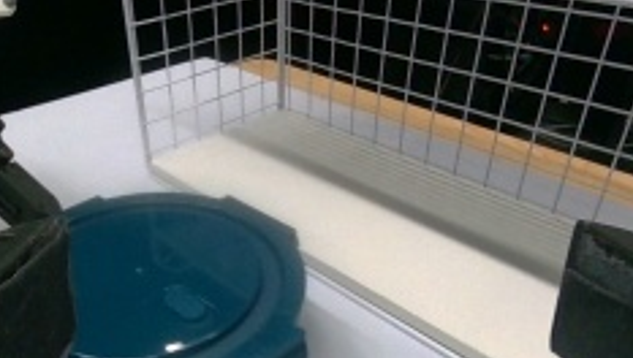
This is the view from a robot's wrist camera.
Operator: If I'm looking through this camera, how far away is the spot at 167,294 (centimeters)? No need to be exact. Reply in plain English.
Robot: Seen from the camera, the spot at 167,294 lies at a depth of 25 cm.
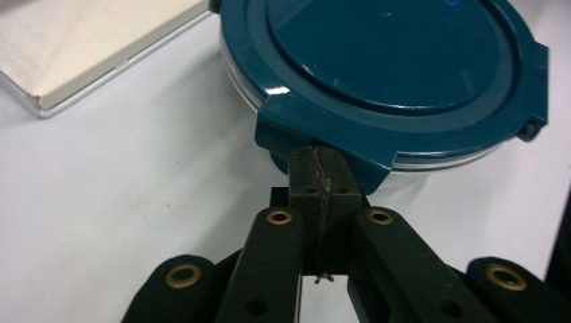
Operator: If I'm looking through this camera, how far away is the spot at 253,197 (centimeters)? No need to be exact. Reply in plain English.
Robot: Seen from the camera, the spot at 253,197 lies at a depth of 16 cm.
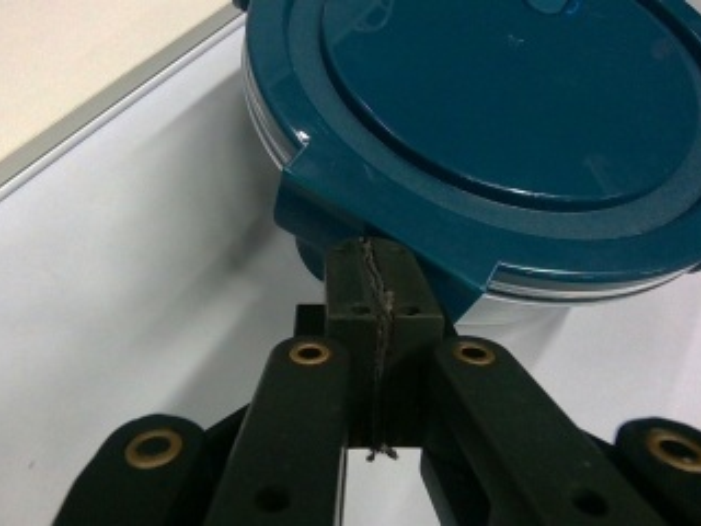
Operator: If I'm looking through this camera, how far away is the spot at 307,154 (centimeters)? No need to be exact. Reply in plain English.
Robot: Seen from the camera, the spot at 307,154 lies at a depth of 10 cm.
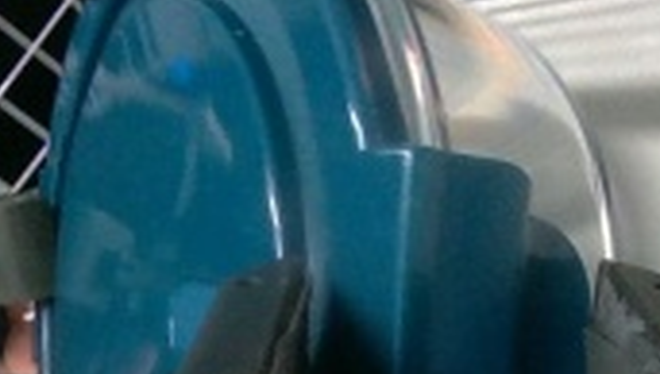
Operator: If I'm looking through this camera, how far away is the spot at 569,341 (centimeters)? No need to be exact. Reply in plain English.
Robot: Seen from the camera, the spot at 569,341 lies at a depth of 10 cm.
